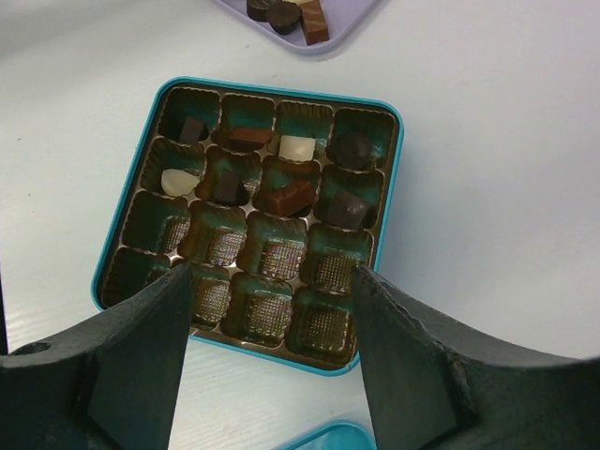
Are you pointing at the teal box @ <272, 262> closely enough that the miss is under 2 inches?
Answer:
No.
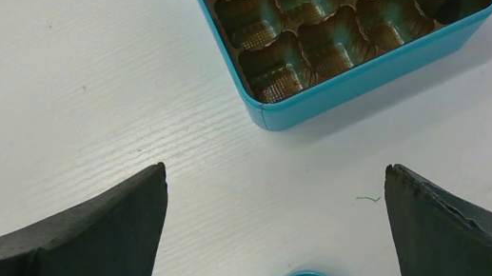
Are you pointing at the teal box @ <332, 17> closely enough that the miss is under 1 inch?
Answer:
No.
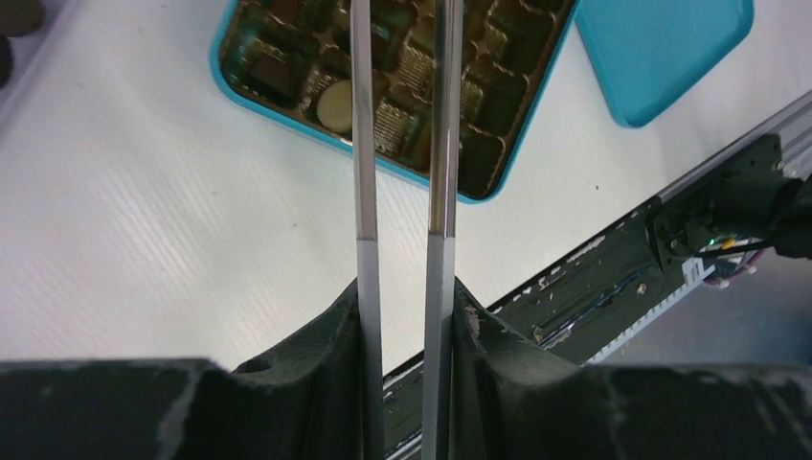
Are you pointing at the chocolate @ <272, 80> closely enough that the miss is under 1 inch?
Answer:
No.
